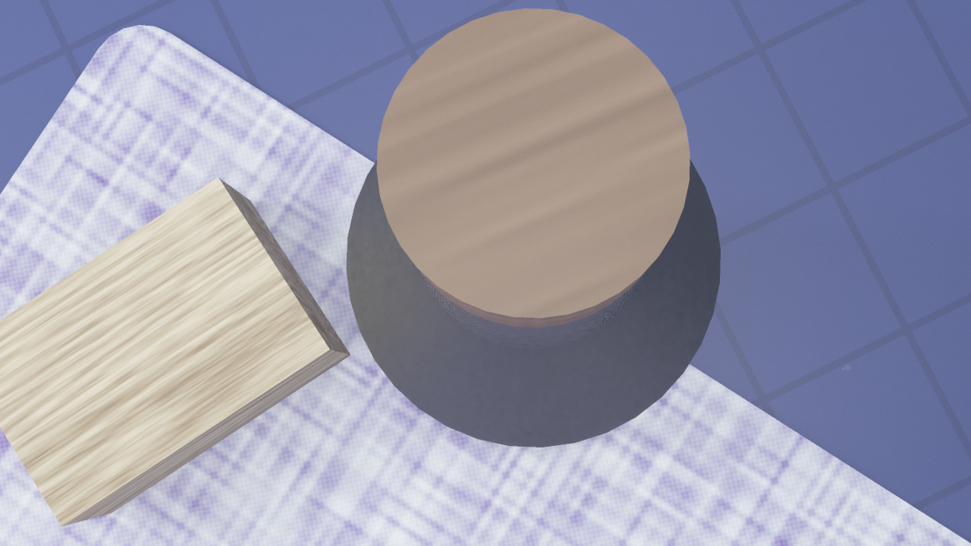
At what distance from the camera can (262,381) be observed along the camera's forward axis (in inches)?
12.97

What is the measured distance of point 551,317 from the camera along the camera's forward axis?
0.137 m

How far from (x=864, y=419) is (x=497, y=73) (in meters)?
0.251

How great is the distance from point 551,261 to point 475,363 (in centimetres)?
6.4

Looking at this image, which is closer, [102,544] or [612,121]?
[612,121]

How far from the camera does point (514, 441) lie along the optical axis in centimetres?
22.5

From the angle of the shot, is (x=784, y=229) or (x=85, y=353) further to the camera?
(x=784, y=229)

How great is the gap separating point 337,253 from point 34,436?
0.088 m

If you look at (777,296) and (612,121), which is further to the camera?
(777,296)

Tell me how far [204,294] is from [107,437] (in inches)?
1.55

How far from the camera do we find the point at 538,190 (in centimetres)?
13.7

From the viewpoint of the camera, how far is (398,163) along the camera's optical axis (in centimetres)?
13.8

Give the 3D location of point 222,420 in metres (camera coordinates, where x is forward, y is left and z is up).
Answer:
(0.330, 0.060, -0.034)

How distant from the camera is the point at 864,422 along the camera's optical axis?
1.193ft

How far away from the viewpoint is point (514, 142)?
0.138 metres

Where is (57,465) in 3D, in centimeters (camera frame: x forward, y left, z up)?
(32.9, 9.8, -4.4)

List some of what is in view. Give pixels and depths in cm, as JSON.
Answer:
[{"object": "block", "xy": [157, 353], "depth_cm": 33.1}]

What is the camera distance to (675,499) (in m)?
0.362
